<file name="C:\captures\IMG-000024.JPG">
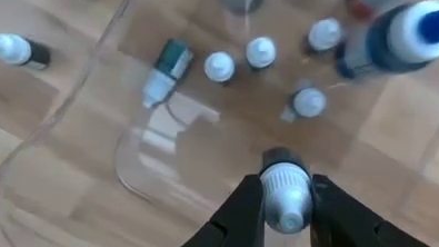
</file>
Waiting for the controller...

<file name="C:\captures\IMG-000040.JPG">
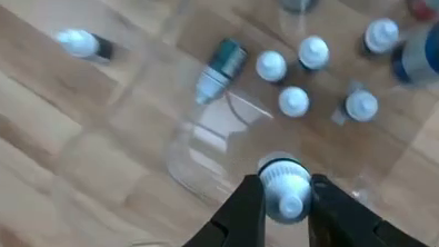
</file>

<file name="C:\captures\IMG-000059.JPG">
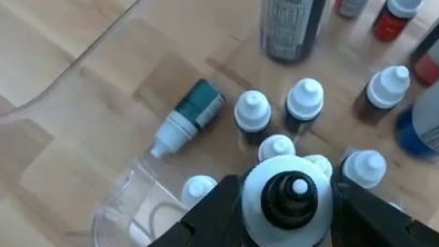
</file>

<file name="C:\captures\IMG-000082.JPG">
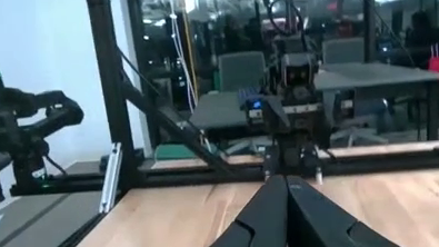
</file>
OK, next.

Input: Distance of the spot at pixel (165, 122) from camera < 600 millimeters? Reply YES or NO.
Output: NO
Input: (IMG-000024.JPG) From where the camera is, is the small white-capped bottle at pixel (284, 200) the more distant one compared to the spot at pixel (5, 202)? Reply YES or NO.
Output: NO
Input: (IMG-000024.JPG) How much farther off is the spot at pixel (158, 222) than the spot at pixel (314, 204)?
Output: 178 millimeters
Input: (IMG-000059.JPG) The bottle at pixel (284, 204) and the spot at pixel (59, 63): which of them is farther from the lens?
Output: the spot at pixel (59, 63)
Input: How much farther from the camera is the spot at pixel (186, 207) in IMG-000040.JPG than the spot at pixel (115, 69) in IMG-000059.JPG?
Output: 44 millimeters
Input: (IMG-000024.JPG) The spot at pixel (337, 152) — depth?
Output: 260 millimeters
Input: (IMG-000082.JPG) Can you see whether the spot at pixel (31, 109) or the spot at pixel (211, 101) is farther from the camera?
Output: the spot at pixel (211, 101)
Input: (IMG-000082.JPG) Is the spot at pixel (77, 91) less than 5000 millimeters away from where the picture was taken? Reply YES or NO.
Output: YES
